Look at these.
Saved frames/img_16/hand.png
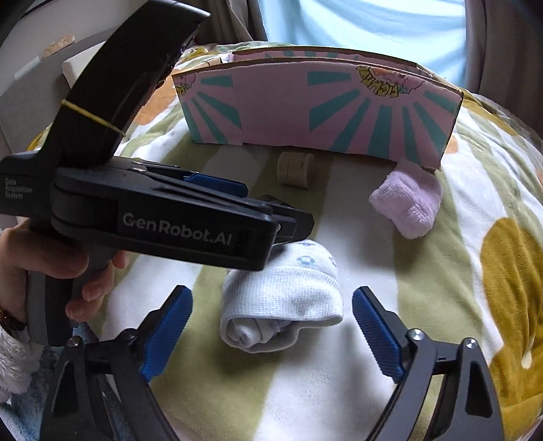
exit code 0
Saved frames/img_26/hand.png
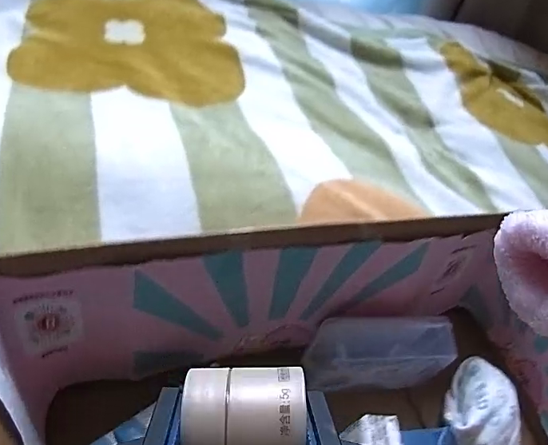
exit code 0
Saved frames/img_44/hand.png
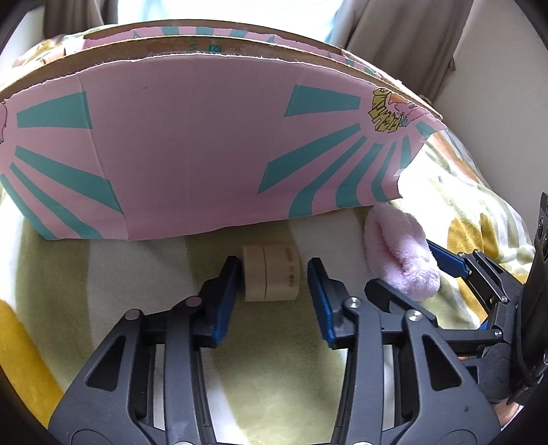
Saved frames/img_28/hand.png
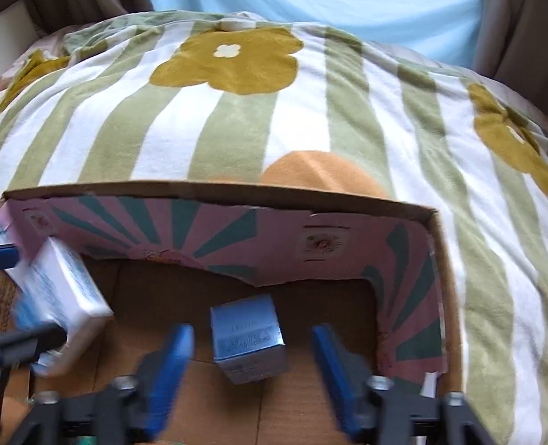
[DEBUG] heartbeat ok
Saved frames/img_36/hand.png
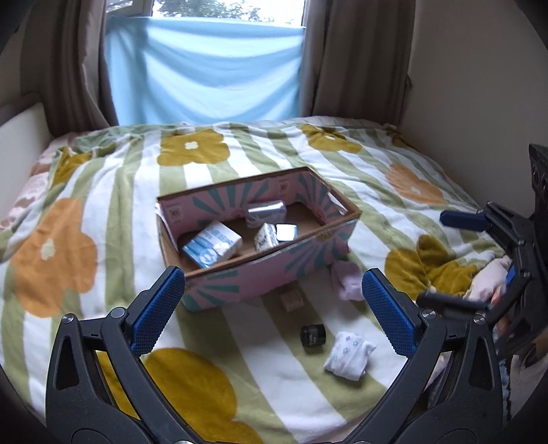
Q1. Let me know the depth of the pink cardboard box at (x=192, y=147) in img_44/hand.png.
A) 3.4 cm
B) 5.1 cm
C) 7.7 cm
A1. C

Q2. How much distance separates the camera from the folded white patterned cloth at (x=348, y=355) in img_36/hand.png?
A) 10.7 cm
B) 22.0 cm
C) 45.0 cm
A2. B

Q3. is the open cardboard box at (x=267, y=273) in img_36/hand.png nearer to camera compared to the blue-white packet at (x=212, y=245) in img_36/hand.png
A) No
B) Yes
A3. B

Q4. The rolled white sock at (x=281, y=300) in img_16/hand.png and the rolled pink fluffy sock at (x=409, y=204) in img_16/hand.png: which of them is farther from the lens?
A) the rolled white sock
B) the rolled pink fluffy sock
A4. B

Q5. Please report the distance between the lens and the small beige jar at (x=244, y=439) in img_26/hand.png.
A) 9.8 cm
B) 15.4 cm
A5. A

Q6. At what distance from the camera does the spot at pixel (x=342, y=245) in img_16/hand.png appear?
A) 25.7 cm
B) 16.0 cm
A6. B

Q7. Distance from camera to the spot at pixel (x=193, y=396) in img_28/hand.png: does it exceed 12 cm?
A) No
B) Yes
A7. B

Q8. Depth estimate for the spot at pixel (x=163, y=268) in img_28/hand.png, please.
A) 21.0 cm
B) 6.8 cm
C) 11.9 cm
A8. A

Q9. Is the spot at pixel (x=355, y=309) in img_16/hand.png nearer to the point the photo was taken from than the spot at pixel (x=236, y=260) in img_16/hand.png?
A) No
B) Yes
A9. A

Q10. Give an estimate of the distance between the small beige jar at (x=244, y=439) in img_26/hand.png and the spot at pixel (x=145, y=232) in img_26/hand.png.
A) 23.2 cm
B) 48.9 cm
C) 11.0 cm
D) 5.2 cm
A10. A

